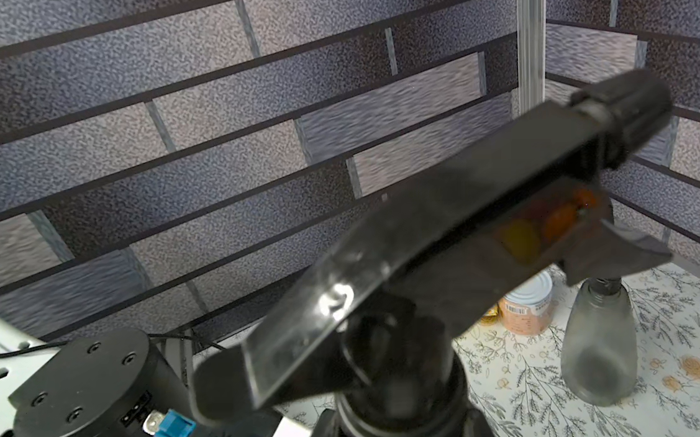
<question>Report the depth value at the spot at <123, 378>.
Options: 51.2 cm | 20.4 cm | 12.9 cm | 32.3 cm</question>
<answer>20.4 cm</answer>
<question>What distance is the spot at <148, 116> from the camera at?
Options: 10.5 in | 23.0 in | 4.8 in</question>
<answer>23.0 in</answer>
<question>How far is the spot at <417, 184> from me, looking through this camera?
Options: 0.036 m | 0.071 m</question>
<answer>0.071 m</answer>
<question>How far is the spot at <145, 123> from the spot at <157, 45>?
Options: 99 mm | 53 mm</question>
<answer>99 mm</answer>
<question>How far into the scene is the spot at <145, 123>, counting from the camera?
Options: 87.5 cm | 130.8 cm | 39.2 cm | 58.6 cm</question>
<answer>58.6 cm</answer>
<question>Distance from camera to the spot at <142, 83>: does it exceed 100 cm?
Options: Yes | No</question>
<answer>No</answer>
